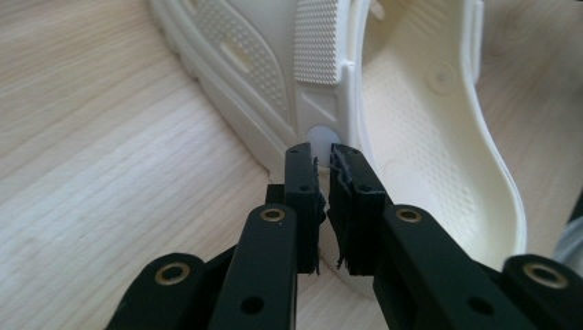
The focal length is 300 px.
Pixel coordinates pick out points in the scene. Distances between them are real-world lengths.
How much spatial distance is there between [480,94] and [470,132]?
0.12 metres

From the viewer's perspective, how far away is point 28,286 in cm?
11.4

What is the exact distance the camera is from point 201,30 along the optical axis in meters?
0.12

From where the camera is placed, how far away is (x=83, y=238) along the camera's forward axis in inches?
4.86

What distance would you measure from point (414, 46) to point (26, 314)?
0.654ft

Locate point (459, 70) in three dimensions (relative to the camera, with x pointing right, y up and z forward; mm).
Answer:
(76, 43, 135)

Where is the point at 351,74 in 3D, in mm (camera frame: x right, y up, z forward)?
(17, 26, 86)

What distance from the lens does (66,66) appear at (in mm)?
139

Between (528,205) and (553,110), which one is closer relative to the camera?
(528,205)

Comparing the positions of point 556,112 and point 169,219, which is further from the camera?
point 556,112

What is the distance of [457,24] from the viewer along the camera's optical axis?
4.87 inches

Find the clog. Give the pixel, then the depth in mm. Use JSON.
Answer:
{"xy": [414, 138], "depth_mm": 155}

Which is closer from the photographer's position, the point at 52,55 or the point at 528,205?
the point at 52,55

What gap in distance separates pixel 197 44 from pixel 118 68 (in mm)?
48

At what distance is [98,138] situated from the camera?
135 millimetres

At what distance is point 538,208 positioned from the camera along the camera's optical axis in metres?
0.22

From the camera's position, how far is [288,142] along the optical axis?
0.12m

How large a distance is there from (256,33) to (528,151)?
0.23 m
